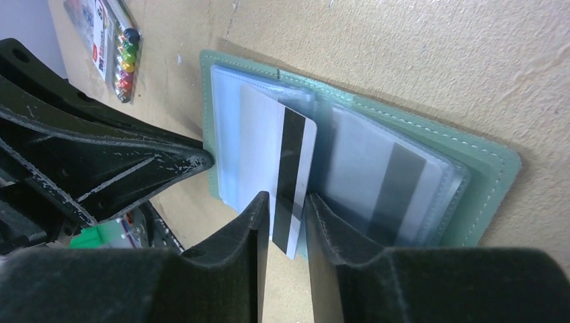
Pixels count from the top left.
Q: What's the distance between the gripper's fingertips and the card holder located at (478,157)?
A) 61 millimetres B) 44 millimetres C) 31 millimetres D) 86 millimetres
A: D
